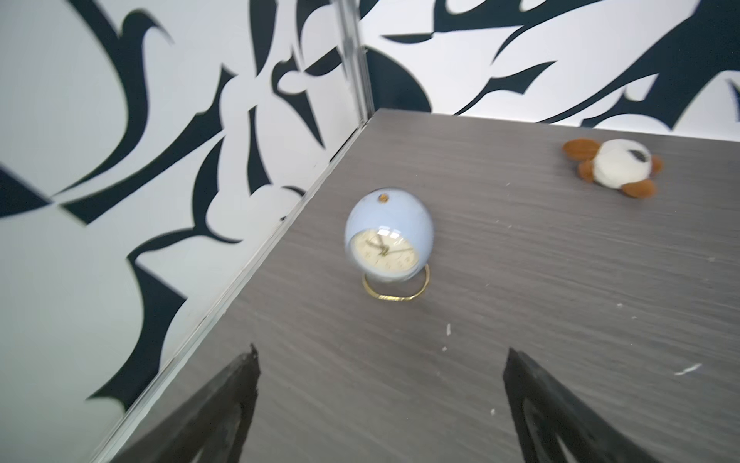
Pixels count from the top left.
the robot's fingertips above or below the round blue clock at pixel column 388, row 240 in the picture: Below.
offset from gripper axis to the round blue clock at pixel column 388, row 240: 11 mm right, 32 mm down.
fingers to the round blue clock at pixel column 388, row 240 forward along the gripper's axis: 141 mm.
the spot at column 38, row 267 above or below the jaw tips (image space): Above.
